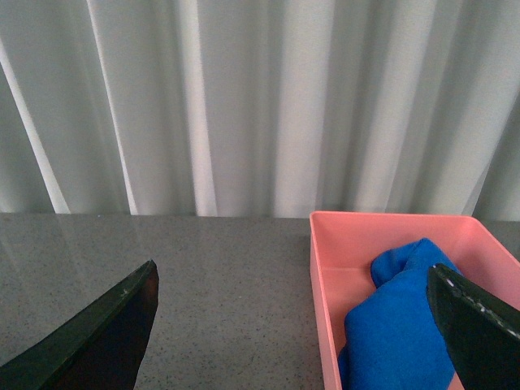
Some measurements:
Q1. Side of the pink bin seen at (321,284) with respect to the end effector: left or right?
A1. right

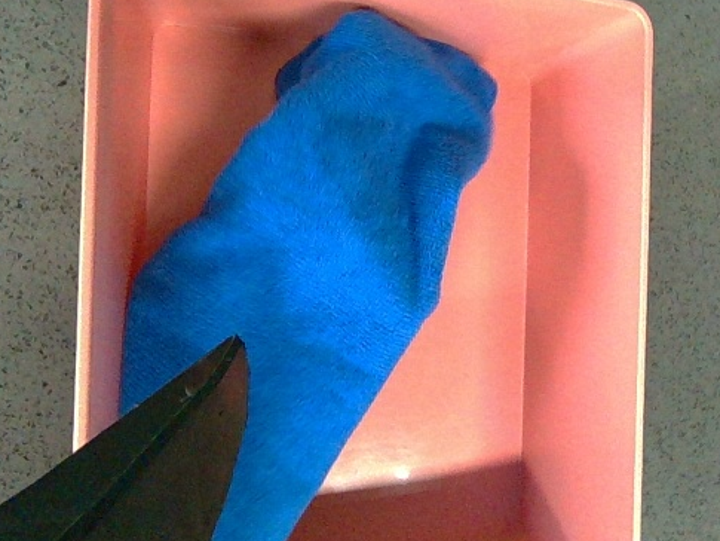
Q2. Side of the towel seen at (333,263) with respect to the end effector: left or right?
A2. left

